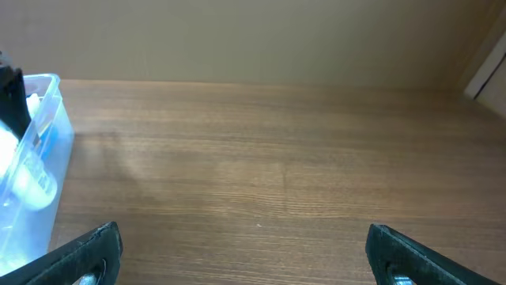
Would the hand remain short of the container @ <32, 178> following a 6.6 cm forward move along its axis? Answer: yes
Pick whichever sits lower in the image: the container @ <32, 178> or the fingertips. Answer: In the image, the fingertips appear lower than the container @ <32, 178>.
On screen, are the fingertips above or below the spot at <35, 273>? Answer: In the image, the fingertips are above the spot at <35, 273>.
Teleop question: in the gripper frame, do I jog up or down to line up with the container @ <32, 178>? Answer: It's down in the gripper's frame.
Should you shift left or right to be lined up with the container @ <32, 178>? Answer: It's left for the container @ <32, 178>.
